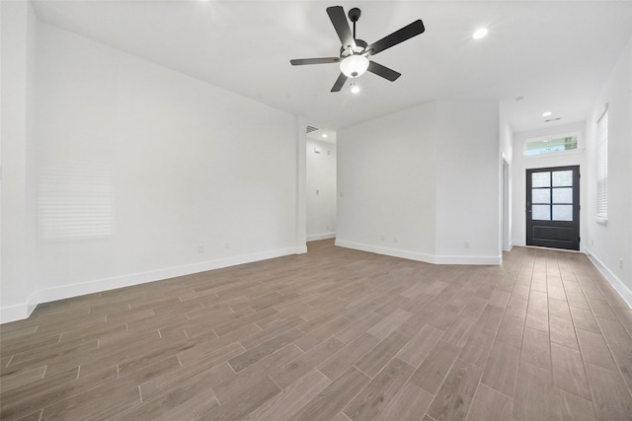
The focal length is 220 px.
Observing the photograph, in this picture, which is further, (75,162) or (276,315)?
(75,162)

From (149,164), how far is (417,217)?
4694 mm

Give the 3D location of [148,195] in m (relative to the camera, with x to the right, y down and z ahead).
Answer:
(-2.38, -0.21, 3.13)

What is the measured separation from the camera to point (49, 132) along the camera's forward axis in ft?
8.21

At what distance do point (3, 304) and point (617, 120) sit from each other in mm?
7420

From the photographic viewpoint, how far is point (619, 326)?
6.71 feet

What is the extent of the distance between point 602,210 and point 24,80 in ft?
26.3

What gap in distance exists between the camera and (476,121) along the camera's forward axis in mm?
4137

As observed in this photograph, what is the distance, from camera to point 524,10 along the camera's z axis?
7.25 feet

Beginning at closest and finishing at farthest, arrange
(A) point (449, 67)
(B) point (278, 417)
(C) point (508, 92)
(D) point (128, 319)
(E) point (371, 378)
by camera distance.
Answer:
(B) point (278, 417) → (E) point (371, 378) → (D) point (128, 319) → (A) point (449, 67) → (C) point (508, 92)

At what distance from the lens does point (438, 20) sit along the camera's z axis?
233cm

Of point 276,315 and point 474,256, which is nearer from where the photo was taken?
point 276,315

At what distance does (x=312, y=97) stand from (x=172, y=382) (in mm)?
4258

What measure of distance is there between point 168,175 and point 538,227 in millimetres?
8463

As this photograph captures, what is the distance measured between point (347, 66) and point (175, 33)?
2091 mm

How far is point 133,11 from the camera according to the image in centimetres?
232

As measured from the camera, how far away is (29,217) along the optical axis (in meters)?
2.25

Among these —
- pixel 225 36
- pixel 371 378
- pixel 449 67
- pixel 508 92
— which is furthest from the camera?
pixel 508 92

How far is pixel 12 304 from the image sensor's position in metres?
2.12

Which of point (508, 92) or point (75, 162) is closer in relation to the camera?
point (75, 162)

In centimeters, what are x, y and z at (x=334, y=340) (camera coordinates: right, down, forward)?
(15, 107, 182)

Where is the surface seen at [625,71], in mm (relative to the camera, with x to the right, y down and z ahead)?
(3835, -1725, 2732)

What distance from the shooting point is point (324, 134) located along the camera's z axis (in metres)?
6.50
